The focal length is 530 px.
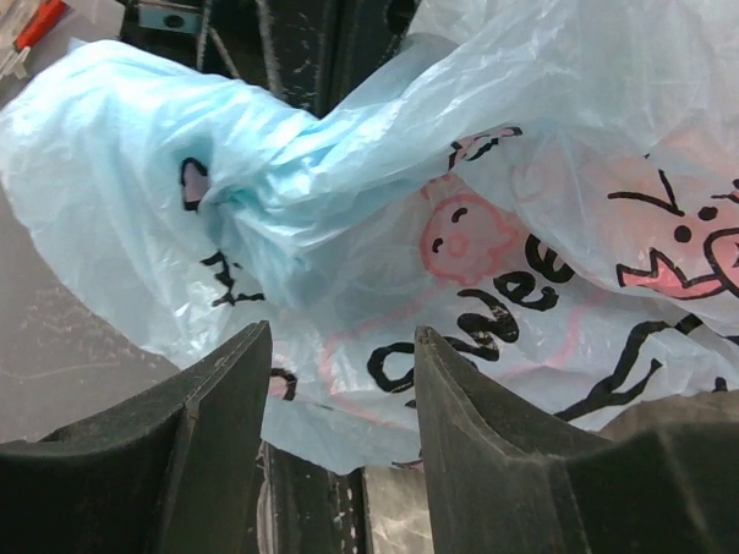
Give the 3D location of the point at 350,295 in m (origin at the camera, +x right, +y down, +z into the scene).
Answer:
(-0.006, 0.006, 0.178)

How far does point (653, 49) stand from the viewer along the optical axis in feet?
0.484

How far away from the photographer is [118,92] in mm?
144

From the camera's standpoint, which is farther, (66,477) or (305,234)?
(305,234)

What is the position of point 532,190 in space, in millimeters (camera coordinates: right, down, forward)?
(52, -28, 169)

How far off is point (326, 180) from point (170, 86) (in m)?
0.051

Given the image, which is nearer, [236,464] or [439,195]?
[236,464]

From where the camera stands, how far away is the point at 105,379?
0.468 m

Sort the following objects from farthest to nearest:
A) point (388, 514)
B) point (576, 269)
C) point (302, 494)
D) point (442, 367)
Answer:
1. point (302, 494)
2. point (388, 514)
3. point (576, 269)
4. point (442, 367)

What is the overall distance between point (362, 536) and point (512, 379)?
19.9 centimetres

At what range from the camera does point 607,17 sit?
0.136 meters

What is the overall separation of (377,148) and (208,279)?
7.7 centimetres

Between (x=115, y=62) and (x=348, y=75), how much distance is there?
69 millimetres

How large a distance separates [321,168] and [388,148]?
1.7 centimetres

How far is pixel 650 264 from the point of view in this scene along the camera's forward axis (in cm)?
17.2

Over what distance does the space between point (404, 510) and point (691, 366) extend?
19.9cm

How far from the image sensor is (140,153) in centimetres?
14.2

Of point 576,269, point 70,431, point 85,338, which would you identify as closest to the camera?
point 70,431

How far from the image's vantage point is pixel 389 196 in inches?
5.40

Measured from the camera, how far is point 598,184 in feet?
0.555

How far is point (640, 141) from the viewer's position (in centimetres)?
15.6

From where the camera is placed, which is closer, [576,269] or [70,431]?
[70,431]

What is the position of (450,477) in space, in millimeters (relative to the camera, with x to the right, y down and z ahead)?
(13, 32, 84)
